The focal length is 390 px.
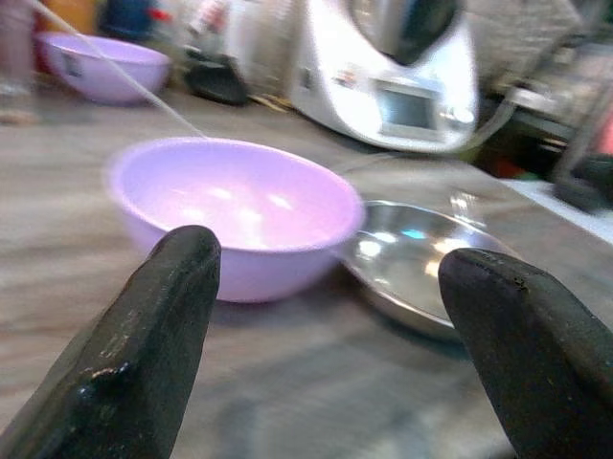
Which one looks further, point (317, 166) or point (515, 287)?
point (317, 166)

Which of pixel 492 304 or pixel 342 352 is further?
pixel 342 352

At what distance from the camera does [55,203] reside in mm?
272

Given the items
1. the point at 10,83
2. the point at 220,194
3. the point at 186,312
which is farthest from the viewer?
the point at 10,83

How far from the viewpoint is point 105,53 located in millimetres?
510

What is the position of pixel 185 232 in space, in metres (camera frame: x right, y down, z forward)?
(-0.030, 0.001, 0.093)

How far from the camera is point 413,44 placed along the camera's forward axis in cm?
56.5

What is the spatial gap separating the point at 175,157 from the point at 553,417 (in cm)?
23.4

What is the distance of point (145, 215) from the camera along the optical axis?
180mm

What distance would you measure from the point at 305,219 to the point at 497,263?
0.609ft

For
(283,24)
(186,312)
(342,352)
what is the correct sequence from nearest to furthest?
(186,312), (342,352), (283,24)

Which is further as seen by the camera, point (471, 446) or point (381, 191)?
point (381, 191)

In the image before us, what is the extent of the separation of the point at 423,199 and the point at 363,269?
215 mm

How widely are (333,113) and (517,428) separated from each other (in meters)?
0.510

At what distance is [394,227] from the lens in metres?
0.315

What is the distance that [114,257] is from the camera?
23.7cm

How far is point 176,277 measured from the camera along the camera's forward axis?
72 millimetres

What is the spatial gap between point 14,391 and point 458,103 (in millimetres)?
657

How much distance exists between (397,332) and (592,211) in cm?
50.7

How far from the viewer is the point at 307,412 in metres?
0.179

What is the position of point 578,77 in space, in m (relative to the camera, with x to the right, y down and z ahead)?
(0.517, -0.292, 0.746)

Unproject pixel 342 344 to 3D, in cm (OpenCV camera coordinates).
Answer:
(1.8, 6.6, 22.1)

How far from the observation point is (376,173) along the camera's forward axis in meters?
0.503
